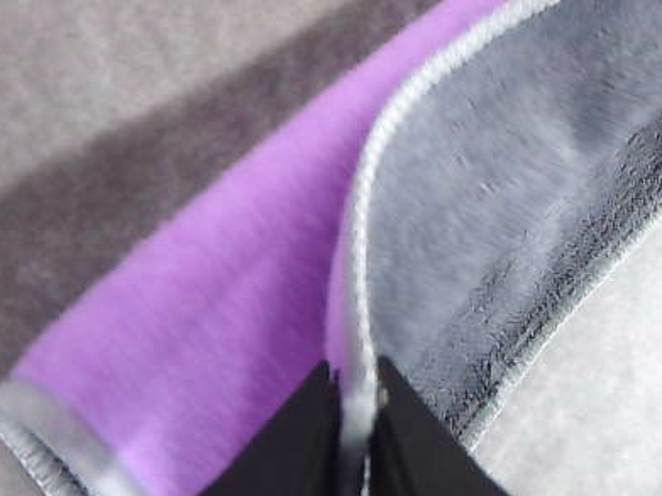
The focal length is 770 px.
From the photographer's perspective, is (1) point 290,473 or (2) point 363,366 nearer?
(1) point 290,473

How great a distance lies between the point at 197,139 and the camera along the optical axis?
169 mm

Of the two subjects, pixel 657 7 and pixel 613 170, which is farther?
pixel 613 170

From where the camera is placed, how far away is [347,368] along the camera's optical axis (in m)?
0.115

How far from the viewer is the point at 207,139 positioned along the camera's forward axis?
0.170m

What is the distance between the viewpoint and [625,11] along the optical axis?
0.203m

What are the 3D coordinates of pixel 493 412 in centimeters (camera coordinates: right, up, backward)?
(4.9, -5.0, -23.6)

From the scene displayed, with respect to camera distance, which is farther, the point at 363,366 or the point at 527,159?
the point at 527,159

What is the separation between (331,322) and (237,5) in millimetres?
83

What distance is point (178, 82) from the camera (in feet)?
0.543

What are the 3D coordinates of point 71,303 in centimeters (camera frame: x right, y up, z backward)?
(-5.1, -1.1, -15.4)

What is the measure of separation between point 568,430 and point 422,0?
15.2 cm

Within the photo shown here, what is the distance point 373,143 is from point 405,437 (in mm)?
65

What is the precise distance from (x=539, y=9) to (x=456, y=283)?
76 millimetres

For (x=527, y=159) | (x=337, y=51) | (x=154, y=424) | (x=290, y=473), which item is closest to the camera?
(x=290, y=473)

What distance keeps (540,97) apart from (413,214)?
0.053 m

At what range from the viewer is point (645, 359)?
0.296 meters

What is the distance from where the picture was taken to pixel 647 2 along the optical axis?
203 millimetres

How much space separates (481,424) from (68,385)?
5.36 inches

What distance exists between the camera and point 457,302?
8.43 inches

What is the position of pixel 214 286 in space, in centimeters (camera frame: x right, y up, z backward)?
(-2.2, -0.7, -14.6)

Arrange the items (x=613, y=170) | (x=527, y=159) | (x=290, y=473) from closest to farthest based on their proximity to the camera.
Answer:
(x=290, y=473) → (x=527, y=159) → (x=613, y=170)

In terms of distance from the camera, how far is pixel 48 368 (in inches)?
5.42
